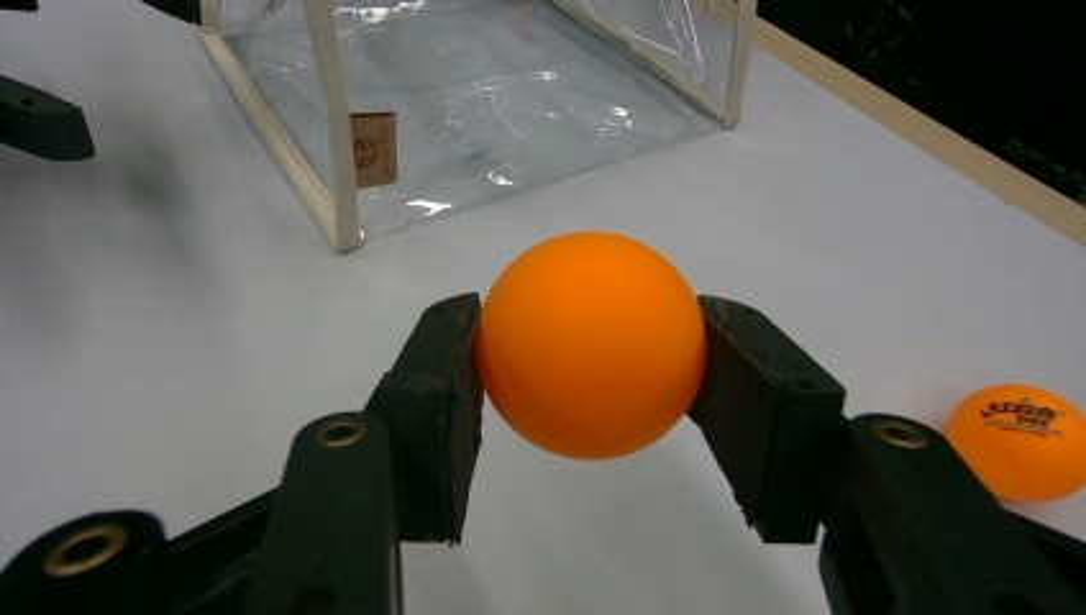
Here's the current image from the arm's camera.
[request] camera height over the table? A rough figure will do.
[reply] The camera is at 17 centimetres.
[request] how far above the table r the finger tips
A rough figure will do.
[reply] The drop is 9 centimetres.
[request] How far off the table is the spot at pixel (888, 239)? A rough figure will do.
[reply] Its height is 0 centimetres.
